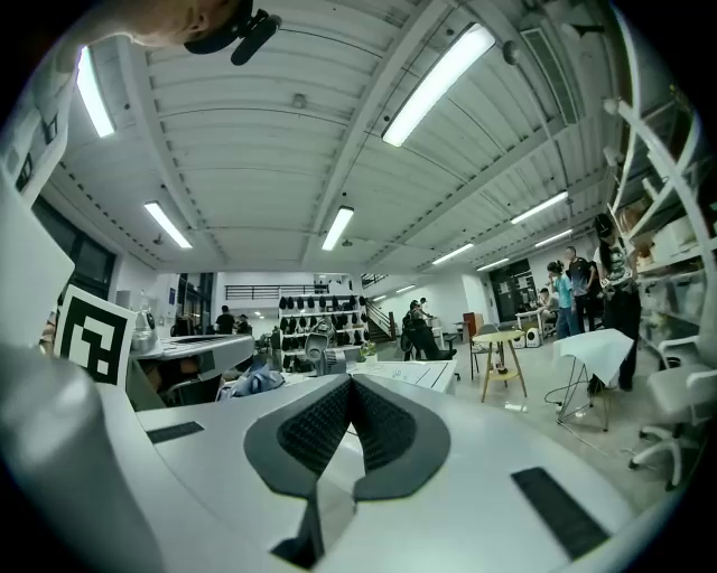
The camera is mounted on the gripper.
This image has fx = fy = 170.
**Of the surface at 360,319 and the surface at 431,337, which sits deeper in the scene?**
surface at 360,319

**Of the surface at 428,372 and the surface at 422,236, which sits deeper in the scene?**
surface at 422,236

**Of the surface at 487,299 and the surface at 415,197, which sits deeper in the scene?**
surface at 487,299

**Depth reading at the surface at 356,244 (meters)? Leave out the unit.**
3.81

